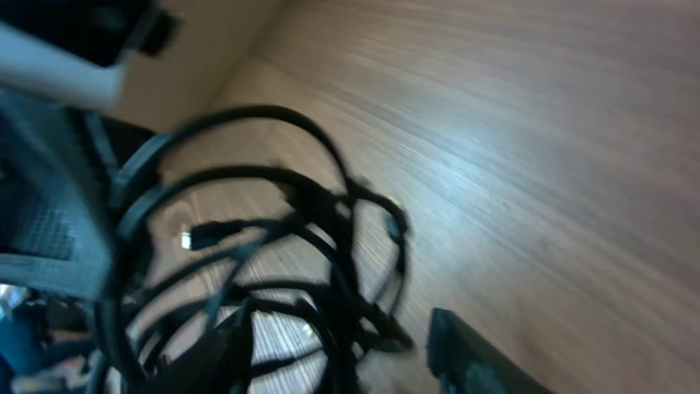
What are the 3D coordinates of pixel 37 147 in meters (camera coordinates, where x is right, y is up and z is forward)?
(-0.095, 0.015, 0.109)

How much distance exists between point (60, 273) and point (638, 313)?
0.317 m

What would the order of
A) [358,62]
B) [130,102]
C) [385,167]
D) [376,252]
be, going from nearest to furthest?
[376,252], [385,167], [358,62], [130,102]

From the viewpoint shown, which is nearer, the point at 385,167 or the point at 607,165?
the point at 607,165

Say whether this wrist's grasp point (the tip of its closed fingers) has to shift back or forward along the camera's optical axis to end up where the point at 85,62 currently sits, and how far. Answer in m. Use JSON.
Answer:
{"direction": "forward", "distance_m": 0.046}

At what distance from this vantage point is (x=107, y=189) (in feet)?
0.376

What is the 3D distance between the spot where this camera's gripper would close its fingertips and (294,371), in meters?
0.341

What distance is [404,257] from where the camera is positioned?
0.359 meters

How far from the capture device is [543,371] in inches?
10.14

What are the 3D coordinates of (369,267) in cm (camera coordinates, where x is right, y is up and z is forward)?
(2.4, -7.6, 38.0)

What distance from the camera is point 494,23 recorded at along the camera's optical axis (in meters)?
0.394

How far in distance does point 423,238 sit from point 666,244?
18.2cm

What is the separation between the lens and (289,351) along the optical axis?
1.324ft

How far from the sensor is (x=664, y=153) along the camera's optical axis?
25.9 cm

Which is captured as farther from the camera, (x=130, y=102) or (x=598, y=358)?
(x=130, y=102)

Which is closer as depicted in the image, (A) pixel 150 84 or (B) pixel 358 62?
(B) pixel 358 62

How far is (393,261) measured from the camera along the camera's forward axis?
14.38 inches

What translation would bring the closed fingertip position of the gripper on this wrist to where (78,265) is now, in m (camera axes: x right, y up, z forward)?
(-0.077, 0.015, 0.007)

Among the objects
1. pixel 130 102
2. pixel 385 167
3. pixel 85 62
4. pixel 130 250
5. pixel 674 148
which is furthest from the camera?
pixel 130 102

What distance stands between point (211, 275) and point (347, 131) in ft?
0.996

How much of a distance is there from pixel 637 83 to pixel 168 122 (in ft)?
2.541

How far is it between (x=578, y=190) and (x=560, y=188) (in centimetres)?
1.3

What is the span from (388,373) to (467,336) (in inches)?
11.21

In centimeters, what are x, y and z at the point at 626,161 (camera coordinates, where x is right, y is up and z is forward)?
(21.7, 2.7, 27.2)

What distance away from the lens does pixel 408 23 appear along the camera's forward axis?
0.480 meters

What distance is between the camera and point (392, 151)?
0.419 m

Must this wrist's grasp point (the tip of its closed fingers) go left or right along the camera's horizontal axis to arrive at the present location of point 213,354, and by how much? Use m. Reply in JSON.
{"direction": "left", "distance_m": 0.025}
